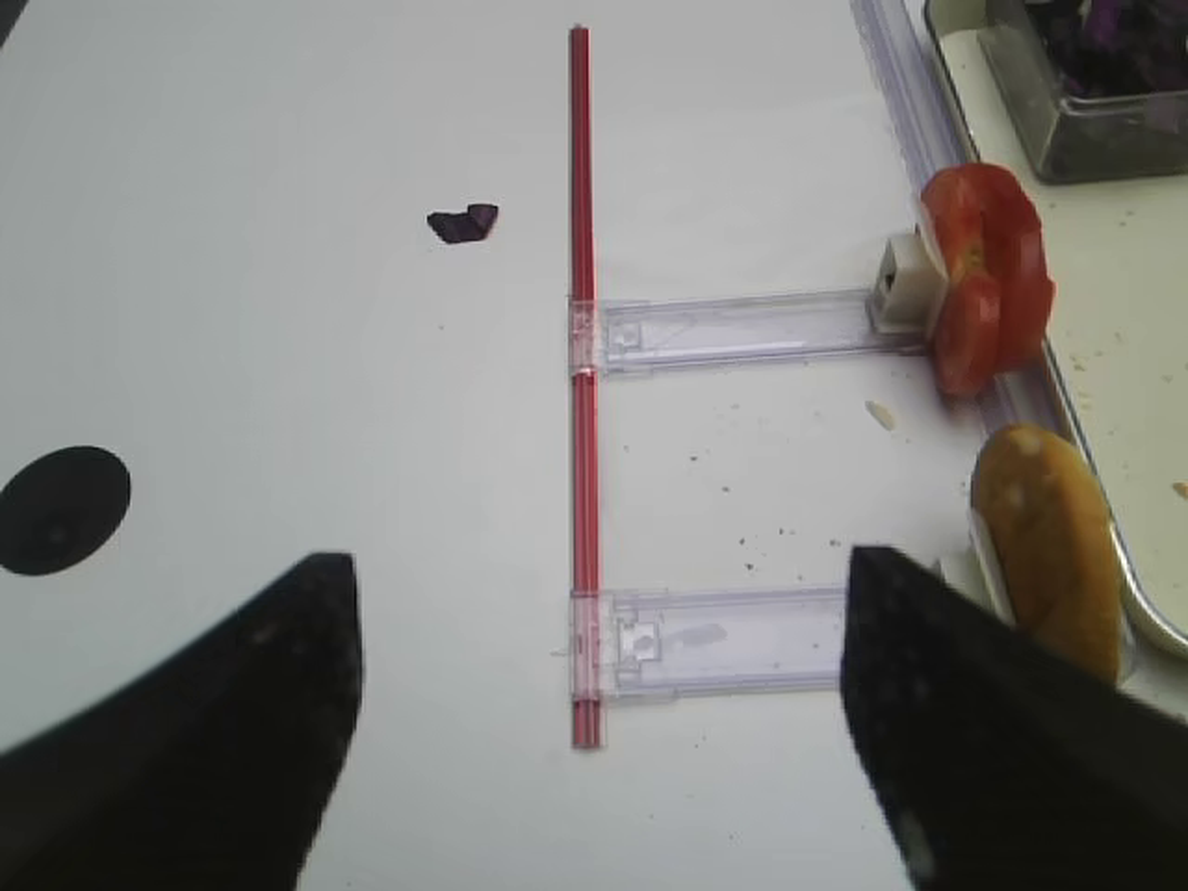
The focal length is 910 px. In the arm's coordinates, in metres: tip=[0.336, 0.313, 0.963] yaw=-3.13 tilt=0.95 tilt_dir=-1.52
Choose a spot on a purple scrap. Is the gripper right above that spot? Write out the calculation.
Purple scrap: pixel (464, 223)
Going straight down, the gripper lands at: (631, 841)
Gap right in the image ≈ -0.076 m
Gap up in the image ≈ 0.280 m
Image right, in the arm's axes = (cos(yaw), sin(yaw)) = (cos(-3.13), sin(-3.13)) = (-1.000, -0.012)
Image up, in the arm's axes = (-sin(yaw), cos(yaw)) = (0.012, -1.000)
Move = gap right × image right + gap up × image up = -0.076 × (-1.000, -0.012) + 0.280 × (0.012, -1.000) = (0.079, -0.279) m
Goal = tip + move = (0.336, 0.313) + (0.079, -0.279) = (0.415, 0.034) m
Length of the move = √(0.079² + (-0.279)²) = 0.290 m
Lined up (within 0.02 m)? 0.290 ≥ 0.02, so no
